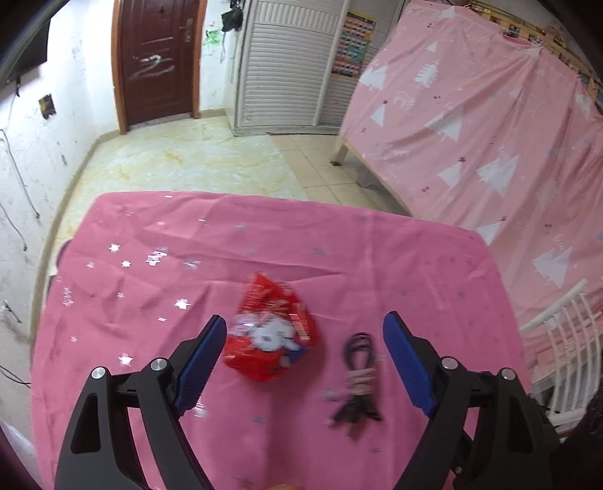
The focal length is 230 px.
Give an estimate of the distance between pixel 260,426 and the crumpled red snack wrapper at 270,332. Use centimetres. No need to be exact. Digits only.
7
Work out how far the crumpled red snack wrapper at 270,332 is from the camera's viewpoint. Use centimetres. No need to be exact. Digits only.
14
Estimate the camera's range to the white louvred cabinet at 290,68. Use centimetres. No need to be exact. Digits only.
140
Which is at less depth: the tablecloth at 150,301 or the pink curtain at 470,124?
tablecloth
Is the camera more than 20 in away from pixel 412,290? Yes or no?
No
